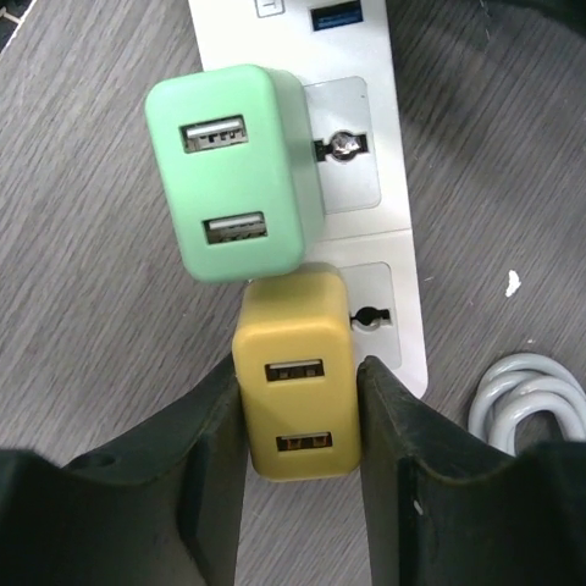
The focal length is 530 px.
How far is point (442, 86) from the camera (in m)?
0.188
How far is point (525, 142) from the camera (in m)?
0.201
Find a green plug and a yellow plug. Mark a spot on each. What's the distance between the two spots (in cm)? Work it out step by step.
Green plug: pixel (228, 171), depth ≈ 10.6 cm
Yellow plug: pixel (298, 366), depth ≈ 11.5 cm
Gap across the image ≈ 4.3 cm
Depth gap = 11.5 − 10.6 = 0.9 cm
Distance = √(gap across the image² + depth gap²) = √(4.3² + 0.9²) = 4.4 cm
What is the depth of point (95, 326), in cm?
17.6
